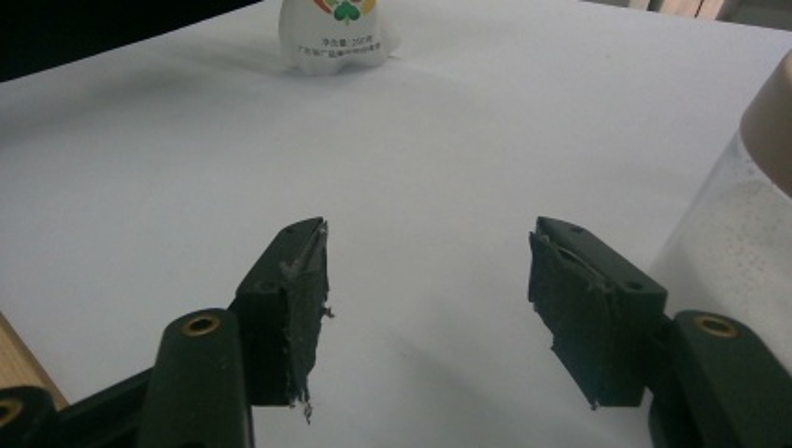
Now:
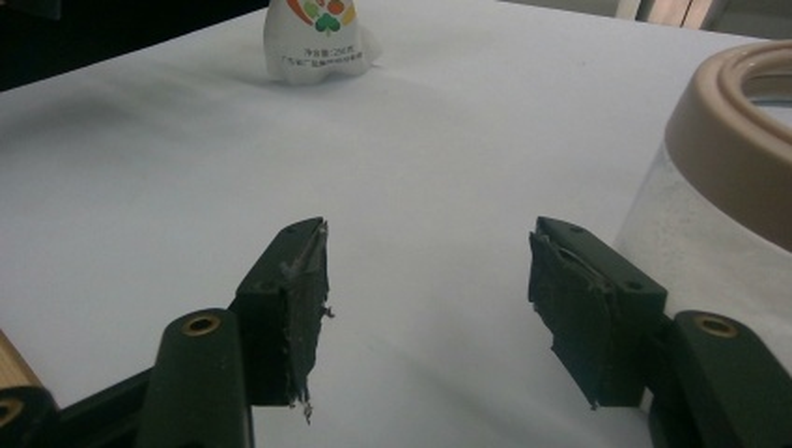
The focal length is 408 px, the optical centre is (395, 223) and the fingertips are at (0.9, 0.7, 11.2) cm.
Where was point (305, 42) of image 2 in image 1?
[322, 31]
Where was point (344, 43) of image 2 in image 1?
[363, 33]
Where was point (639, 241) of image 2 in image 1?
[704, 248]
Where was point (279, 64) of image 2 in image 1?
[294, 54]
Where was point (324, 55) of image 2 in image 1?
[341, 45]
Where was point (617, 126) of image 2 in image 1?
[647, 121]
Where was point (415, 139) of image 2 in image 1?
[436, 133]
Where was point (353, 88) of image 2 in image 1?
[371, 80]
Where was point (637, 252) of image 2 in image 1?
[701, 260]
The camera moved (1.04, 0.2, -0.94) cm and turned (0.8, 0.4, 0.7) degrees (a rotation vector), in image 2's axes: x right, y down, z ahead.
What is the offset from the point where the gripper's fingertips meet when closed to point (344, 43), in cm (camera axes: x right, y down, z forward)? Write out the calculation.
In image 1: (363, 33)
Lens distortion: small
Corrected for the turn = (363, 33) rotated by (-0.8, -0.4, -0.7) degrees = (358, 40)
Shift in x = 358 − 344 = 14 px
Pixels from centre = 358 − 395 = -37 px
Depth = (focal length × move right − pixels from centre × move ahead) / shift = (408 × 1.04 − (-37) × (-0.94)) / 14 = (424.32 − 34.78) / 14 = 389.54 / 14 = 27.8 cm
Right of the camera = (x − centre x) × depth / focal length = (344 − 395) × 27.8 / 408 = -3.5 cm
Down from the camera = (y − centre y) × depth / focal length = (43 − 223) × 27.8 / 408 = -12.3 cm
Offset = (right, down, depth) − fingertips = (-3.5, -12.3, 27.8) − (0.9, 0.7, 11.2) = (-4.4, -13.0, 16.6) cm
Would closing now pinch that exact spot? no
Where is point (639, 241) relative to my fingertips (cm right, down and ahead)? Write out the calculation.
In image 1: (704, 248)
Lens distortion: small
Corrected for the turn = (704, 248) rotated by (-0.8, -0.4, -0.7) degrees = (700, 250)
Shift in x = 700 − 639 = 61 px
Pixels from centre = 700 − 395 = 305 px
Depth = (focal length × move right − pixels from centre × move ahead) / shift = (408 × 1.04 − 305 × (-0.94)) / 61 = (424.32 − (-286.7)) / 61 = 711.02 / 61 = 11.7 cm
Right of the camera = (x − centre x) × depth / focal length = (639 − 395) × 11.7 / 408 = 7.0 cm
Down from the camera = (y − centre y) × depth / focal length = (241 − 223) × 11.7 / 408 = 0.5 cm
Offset = (right, down, depth) − fingertips = (7.0, 0.5, 11.7) − (0.9, 0.7, 11.2) = (6.1, -0.2, 0.5) cm
Would closing now pinch that exact spot? no
